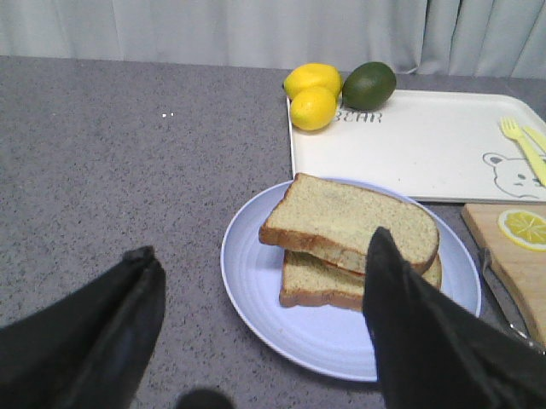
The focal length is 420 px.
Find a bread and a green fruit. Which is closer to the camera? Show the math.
Bread: pixel (327, 219), depth ≈ 36.9 cm
Green fruit: pixel (370, 84), depth ≈ 60.3 cm
Comparison: 36.9 < 60.3
Closer to the camera: bread
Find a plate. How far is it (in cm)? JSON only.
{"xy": [325, 338], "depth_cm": 34.5}
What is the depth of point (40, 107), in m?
0.60
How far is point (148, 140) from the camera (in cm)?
55.1
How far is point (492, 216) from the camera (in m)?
0.45
